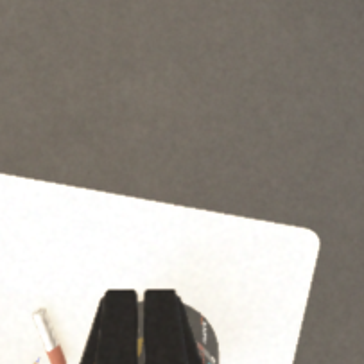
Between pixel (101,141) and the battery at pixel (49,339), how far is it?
The distance is about 77.3 cm.
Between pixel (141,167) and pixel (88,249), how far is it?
The distance is about 76.9 cm.
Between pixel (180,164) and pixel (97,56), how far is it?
The distance is about 30.1 cm.
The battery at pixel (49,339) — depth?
Somewhere near 33.4 cm.
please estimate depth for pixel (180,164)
108.3 cm, roughly.
